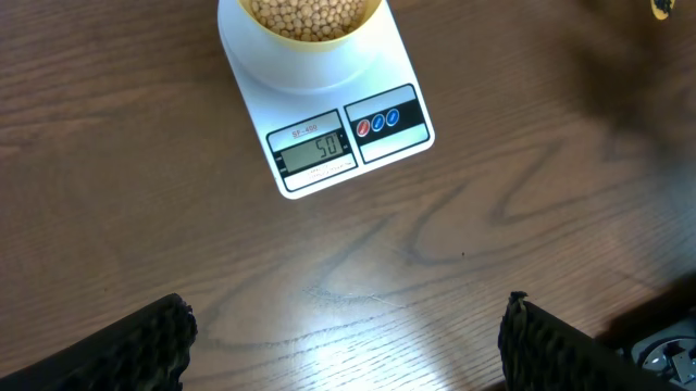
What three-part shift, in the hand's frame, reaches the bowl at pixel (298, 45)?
left by 0.038 m; up by 0.058 m; forward by 0.208 m
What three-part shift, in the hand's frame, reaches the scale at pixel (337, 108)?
left by 0.011 m; up by 0.004 m; forward by 0.245 m
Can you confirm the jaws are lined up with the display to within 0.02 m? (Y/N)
N
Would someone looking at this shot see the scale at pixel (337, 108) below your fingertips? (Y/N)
N
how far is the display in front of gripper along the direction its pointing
0.230 m
